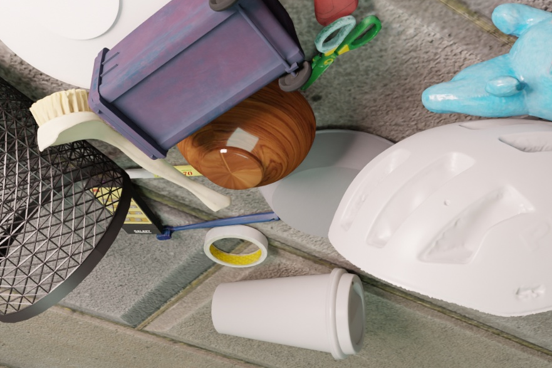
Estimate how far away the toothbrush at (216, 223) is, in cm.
81.2
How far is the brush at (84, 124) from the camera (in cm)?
62.8
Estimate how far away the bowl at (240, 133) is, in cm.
56.0
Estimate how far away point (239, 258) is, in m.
0.84
